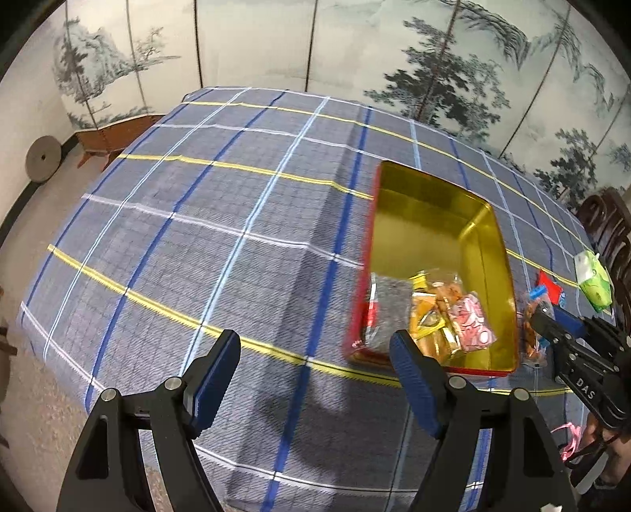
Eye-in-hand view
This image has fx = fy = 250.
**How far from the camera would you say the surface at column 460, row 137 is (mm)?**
870 millimetres

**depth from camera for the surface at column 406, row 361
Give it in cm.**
9.0 centimetres

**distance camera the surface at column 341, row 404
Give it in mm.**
178 millimetres

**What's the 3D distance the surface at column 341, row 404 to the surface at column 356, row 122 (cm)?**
47.3 centimetres

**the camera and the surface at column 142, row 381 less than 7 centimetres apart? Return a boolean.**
false

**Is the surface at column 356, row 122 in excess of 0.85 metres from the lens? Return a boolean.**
false

